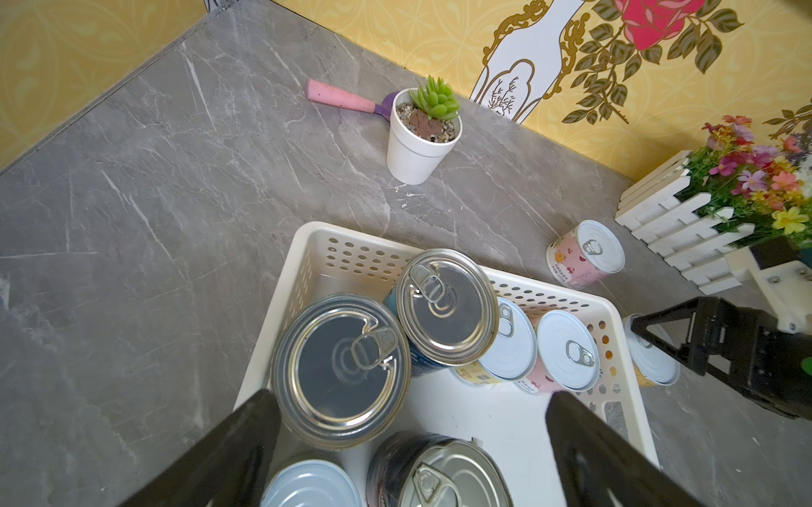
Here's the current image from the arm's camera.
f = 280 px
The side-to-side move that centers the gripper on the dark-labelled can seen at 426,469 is 0.4 inches to the right.
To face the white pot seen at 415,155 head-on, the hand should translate 0.4 inches to the right and 0.9 inches up.
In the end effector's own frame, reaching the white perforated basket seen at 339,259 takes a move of 2.7 inches to the left, 2.0 inches down and 7.2 inches forward.
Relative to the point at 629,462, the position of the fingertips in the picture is higher.
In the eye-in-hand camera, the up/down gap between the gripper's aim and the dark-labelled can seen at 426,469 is 3.9 inches down.
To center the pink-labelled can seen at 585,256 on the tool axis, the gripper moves 9.1 inches to the right and 3.5 inches down.
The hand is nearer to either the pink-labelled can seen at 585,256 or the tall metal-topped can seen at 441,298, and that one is the tall metal-topped can.
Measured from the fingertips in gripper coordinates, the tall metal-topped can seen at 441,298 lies 1.0 inches to the right, 1.8 inches down and 4.6 inches forward.
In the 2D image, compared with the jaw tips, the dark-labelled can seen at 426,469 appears lower.
